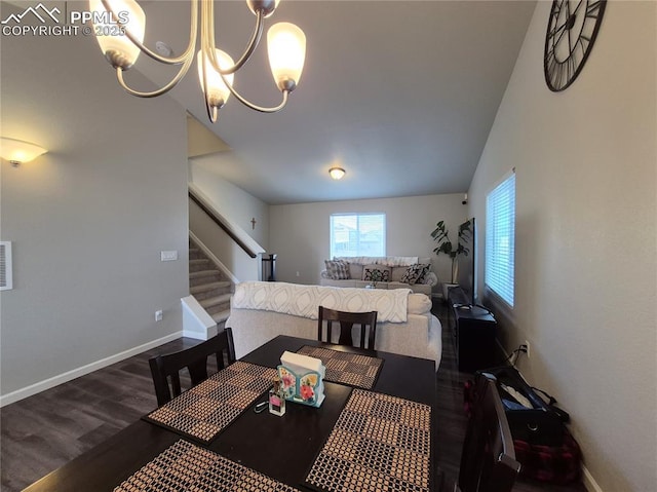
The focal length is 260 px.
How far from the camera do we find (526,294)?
7.06ft

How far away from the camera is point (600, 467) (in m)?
1.26

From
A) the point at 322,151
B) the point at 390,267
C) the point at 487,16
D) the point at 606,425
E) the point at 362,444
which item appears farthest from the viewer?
the point at 390,267

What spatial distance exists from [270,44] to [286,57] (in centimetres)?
12

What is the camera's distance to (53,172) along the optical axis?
2326 mm

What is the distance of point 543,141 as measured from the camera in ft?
6.10

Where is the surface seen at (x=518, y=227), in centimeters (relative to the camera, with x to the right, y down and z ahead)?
(171, -17, 236)

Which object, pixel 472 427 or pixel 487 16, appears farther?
pixel 487 16

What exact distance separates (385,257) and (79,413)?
5.49 m

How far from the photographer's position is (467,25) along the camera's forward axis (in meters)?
2.15

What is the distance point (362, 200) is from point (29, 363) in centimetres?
616

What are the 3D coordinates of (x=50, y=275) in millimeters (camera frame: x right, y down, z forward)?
(-2443, 262, 2318)

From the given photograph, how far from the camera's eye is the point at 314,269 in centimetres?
734

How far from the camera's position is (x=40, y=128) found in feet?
7.34

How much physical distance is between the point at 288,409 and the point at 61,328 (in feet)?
8.89

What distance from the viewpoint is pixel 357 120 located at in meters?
3.52

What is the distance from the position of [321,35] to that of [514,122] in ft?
6.49

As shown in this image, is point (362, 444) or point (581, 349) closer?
point (362, 444)

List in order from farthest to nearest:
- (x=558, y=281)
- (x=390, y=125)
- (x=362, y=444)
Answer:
1. (x=390, y=125)
2. (x=558, y=281)
3. (x=362, y=444)

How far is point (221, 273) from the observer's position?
4.93 metres

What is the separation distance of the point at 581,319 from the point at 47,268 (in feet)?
12.8

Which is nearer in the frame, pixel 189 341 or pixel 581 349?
pixel 581 349

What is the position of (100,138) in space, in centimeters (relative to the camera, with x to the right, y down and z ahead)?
(-230, -108, 265)
